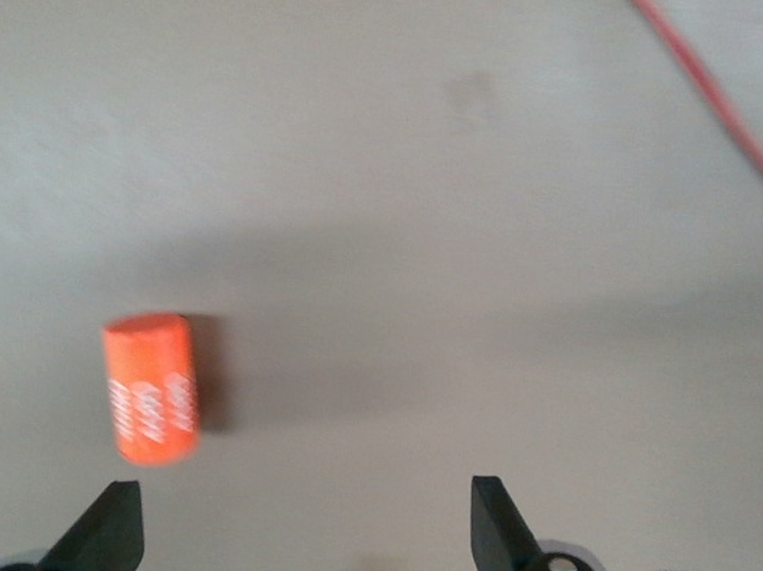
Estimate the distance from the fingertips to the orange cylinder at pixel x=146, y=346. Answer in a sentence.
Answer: From the fingertips, the distance to the orange cylinder at pixel x=146, y=346 comes to 182 mm.
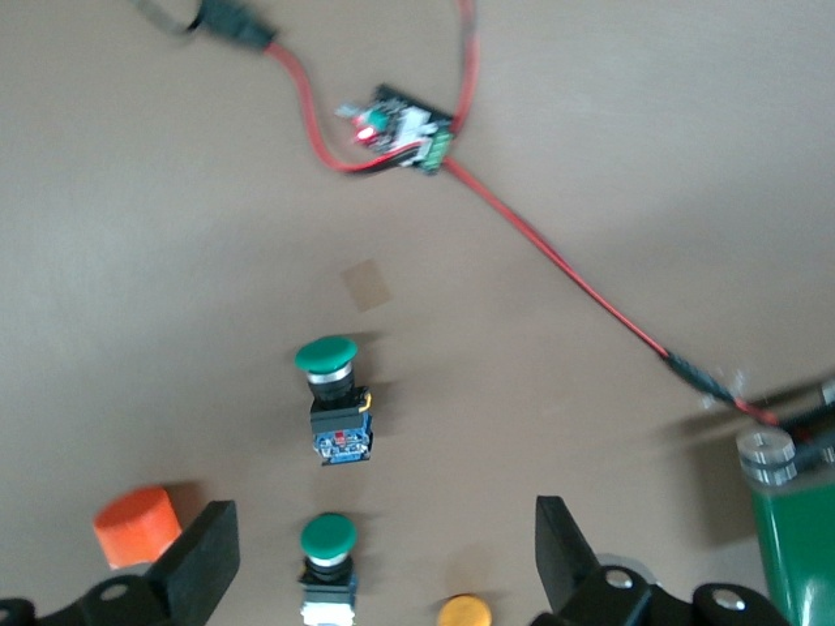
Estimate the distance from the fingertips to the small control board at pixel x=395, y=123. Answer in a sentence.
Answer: From the fingertips, the distance to the small control board at pixel x=395, y=123 comes to 211 mm.
